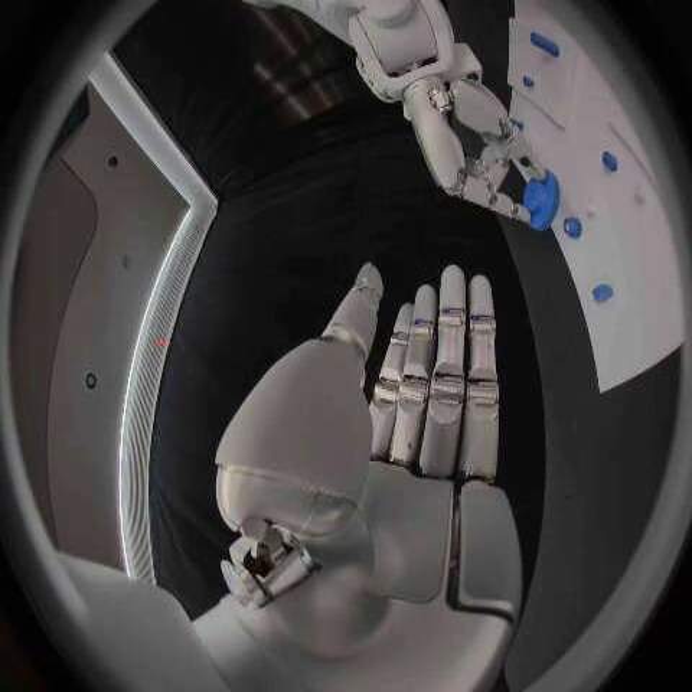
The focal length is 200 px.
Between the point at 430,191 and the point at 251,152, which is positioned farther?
the point at 251,152

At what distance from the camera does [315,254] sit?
2.766 feet

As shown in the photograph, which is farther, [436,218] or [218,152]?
[218,152]

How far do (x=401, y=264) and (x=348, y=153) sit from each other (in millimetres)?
859

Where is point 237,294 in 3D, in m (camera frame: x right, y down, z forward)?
(-0.586, -0.215, 0.908)

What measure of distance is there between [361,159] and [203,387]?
1.360 meters

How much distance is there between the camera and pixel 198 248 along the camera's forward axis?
1.184 metres

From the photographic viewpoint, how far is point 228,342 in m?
0.831

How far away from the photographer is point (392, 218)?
2.593 feet

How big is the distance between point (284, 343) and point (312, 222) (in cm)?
53.2

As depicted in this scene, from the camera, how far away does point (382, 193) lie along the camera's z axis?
2.794 feet

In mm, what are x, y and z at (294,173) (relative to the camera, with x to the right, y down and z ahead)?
(-380, -968, 1131)

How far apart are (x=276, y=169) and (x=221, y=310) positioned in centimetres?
103.2

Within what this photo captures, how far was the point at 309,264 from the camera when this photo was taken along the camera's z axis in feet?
2.734

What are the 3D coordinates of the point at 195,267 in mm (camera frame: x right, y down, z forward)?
(-1156, -474, 1149)

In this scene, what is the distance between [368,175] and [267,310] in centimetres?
80.1

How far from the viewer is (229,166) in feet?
3.741

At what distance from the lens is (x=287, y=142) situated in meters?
1.100

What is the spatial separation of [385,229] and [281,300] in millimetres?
516

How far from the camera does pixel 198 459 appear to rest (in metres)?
0.696

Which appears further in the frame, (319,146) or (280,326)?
(319,146)
